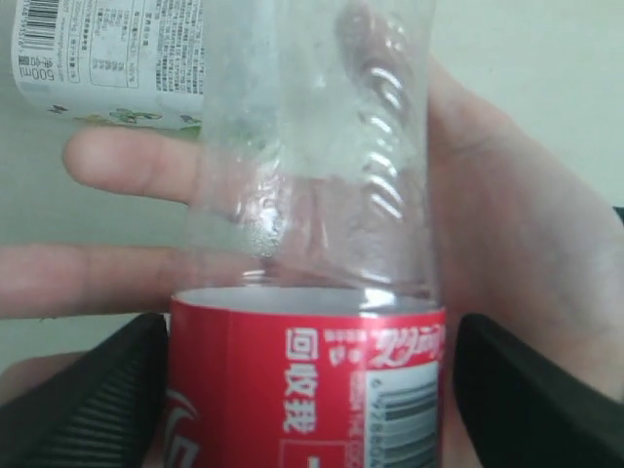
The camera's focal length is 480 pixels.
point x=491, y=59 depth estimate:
26.3 cm.
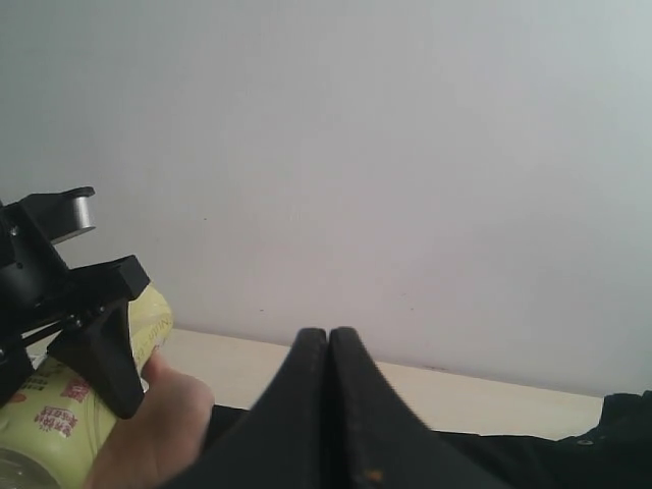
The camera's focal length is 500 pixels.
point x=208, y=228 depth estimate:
70.4 cm.
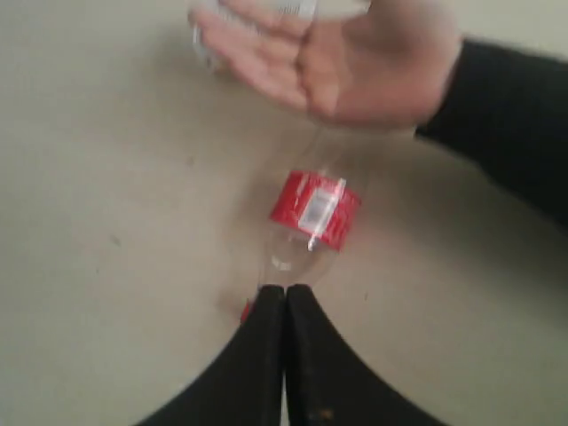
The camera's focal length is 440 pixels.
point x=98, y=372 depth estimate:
38.8 cm.
